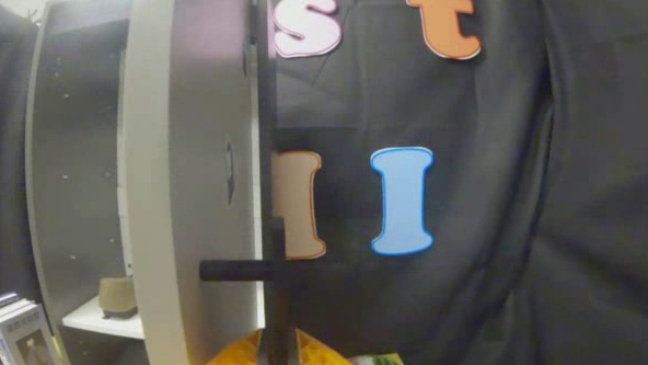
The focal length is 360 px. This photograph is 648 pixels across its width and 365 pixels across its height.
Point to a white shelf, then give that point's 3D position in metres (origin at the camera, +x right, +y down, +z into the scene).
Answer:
(96, 321), at (-0.345, 0.249, 0.434)

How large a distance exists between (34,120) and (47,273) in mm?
268

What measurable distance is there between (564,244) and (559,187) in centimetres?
15.7

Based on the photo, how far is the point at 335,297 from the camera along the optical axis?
36.00 inches

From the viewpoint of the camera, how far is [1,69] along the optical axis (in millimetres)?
718

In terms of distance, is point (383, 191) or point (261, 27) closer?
point (261, 27)

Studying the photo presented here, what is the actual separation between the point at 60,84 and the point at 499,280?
3.646ft

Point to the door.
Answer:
(191, 143)

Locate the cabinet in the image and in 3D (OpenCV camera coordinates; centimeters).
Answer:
[77,197], at (-42.1, 2.9, 51.2)

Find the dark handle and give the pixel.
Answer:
[238, 269]

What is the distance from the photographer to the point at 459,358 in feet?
3.043

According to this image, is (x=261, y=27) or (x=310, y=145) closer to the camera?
(x=261, y=27)

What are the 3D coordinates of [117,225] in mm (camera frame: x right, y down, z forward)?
(-425, 101, 651)

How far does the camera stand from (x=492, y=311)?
35.04 inches

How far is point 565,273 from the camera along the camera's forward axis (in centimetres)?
69.3

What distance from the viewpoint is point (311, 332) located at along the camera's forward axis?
92.8cm

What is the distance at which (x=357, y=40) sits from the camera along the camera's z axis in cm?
87.6

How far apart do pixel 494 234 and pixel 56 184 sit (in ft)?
3.143

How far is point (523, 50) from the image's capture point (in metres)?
0.776

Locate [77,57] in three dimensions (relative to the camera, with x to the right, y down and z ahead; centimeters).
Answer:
(-41.6, -25.3, 47.5)
